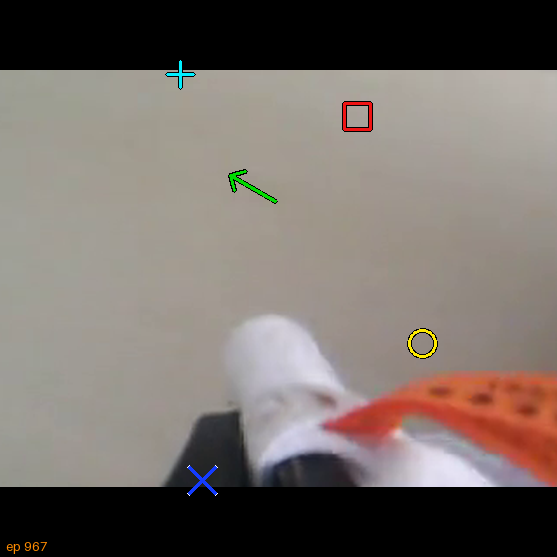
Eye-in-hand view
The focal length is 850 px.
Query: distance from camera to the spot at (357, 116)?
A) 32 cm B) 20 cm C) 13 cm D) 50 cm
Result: D)
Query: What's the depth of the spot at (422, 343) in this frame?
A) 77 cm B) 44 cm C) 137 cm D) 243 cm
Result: B)
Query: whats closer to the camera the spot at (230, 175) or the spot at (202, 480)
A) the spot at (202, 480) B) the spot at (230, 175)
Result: A)
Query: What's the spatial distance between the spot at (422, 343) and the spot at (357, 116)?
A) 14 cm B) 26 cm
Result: A)
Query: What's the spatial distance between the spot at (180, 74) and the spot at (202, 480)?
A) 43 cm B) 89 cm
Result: A)
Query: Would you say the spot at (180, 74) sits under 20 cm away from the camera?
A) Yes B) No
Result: B)
